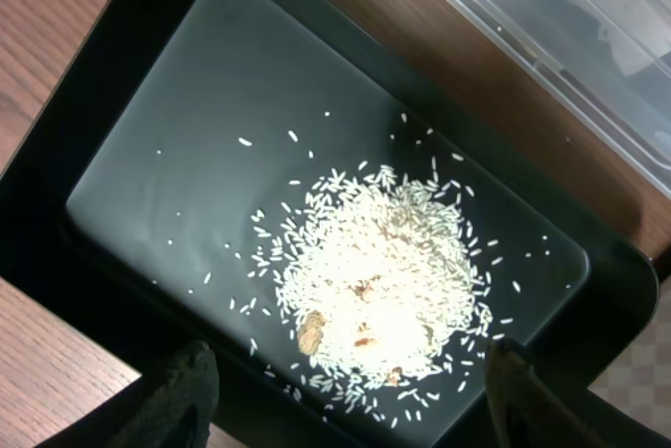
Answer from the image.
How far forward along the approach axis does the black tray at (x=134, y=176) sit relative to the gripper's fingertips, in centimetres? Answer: Moving straight along its axis, the tool tip reaches the level of the black tray at (x=134, y=176) after 13.9 centimetres.
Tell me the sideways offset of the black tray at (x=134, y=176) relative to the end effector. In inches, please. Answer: The TCP must translate sideways to align with the black tray at (x=134, y=176), by 4.4 inches left.
